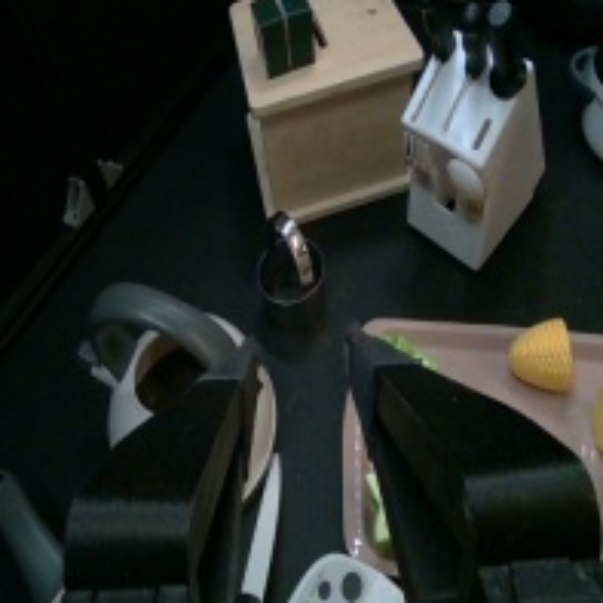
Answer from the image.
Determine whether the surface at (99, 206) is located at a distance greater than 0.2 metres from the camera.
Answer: Yep.
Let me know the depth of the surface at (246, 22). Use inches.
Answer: About 17.9 inches.
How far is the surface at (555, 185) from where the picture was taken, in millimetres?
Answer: About 447 millimetres.
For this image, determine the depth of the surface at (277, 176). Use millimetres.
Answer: About 433 millimetres.
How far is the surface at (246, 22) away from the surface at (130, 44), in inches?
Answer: About 5.7 inches.
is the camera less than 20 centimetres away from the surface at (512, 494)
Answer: Yep.
